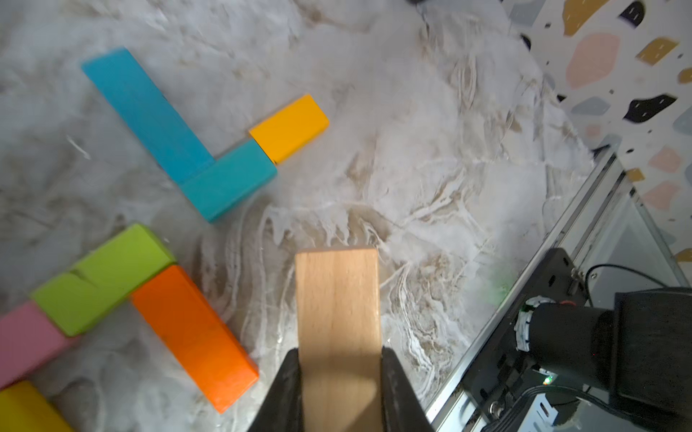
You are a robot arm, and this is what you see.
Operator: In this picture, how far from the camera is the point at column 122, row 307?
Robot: 6.1 in or so.
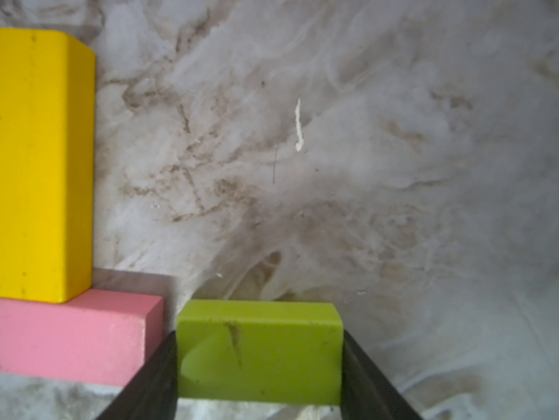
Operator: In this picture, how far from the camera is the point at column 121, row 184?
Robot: 3.6 in or so.
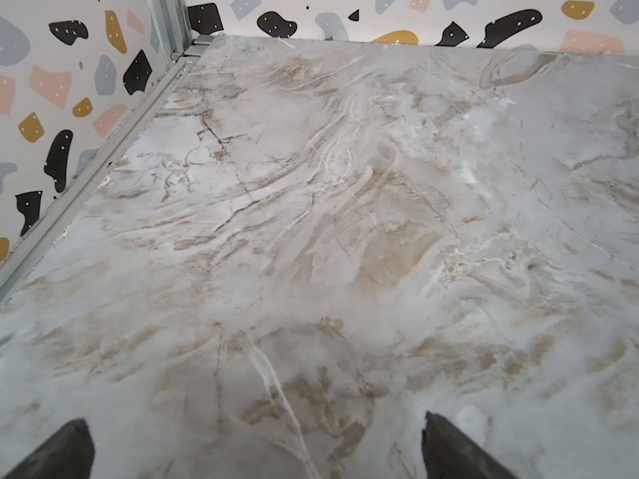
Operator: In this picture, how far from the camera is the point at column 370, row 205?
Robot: 9.2 in or so.
